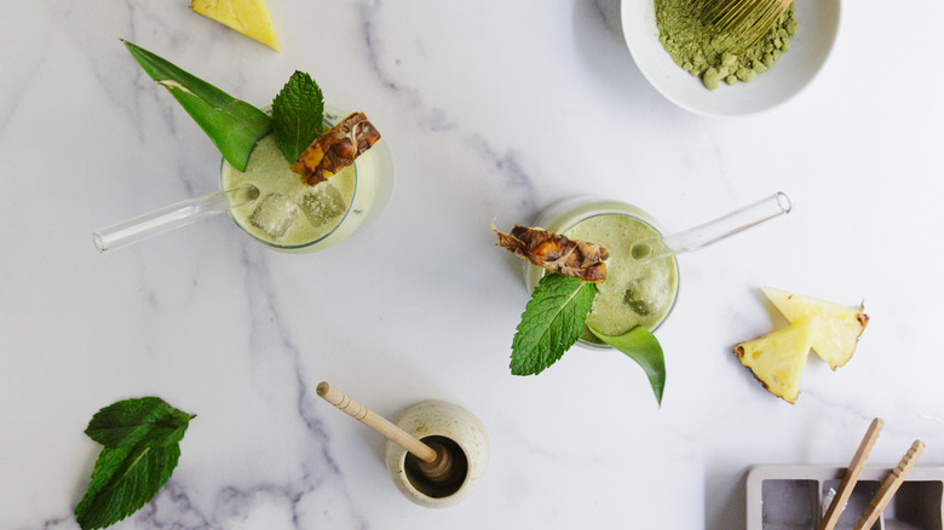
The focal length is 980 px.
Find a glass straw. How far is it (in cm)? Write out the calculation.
Location: (172, 217)
Opposite edges: (93, 242), (258, 189)
Span in the image = √((258 − 93)² + (242 − 189)²) = 173 px
Actual span ≈ 8.9 cm
Distance from the camera = focal length × actual span / span in the image = 980 × 8.9 / 173 = 50.4 cm
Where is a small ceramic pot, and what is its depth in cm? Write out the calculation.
Location: (454, 441)
Opposite edges: (420, 505), (458, 405)
Span in the image = √((458 − 420)² + (505 − 405)²) = 107 px
Actual span ≈ 6.3 cm
Distance from the camera = focal length × actual span / span in the image = 980 × 6.3 / 107 = 57.7 cm
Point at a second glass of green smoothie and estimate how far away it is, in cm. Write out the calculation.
Location: (623, 271)
Opposite edges: (573, 197), (656, 328)
Span in the image = √((656 − 573)² + (328 − 197)²) = 155 px
Actual span ≈ 8.5 cm
Distance from the camera = focal length × actual span / span in the image = 980 × 8.5 / 155 = 53.7 cm
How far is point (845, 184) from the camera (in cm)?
62.2
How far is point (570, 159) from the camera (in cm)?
61.2
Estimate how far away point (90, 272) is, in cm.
61.0
